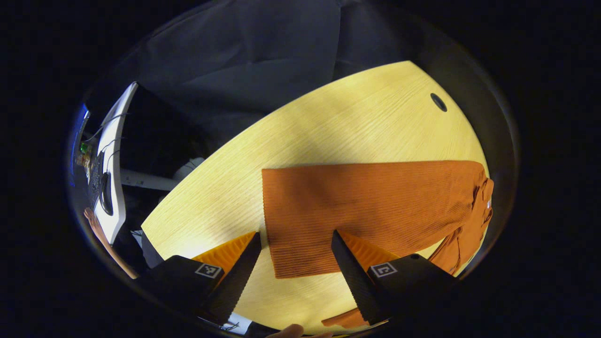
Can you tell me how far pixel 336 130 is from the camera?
163mm

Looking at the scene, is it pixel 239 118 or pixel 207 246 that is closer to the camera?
pixel 207 246

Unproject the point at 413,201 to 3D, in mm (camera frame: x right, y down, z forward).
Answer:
(140, 41, 141)

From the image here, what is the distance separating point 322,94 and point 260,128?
0.097 meters

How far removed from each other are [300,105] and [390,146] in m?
0.126

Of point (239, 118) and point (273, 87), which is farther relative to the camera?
point (239, 118)

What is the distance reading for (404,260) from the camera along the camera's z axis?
63mm

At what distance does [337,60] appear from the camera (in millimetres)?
387

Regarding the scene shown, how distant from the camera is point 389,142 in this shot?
160mm

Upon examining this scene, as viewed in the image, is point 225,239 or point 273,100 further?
point 273,100

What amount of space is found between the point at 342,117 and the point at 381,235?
162 millimetres

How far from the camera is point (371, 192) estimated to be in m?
0.145

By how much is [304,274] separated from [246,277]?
0.067 meters

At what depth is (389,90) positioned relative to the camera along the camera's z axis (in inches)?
7.12

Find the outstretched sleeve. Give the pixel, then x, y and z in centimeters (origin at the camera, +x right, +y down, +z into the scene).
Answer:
(366,206), at (7.0, 4.1, 14.2)

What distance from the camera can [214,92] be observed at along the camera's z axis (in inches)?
17.95

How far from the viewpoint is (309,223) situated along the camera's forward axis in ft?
0.455

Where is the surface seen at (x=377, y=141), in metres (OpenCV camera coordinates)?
(0.095, -0.042, 0.160)
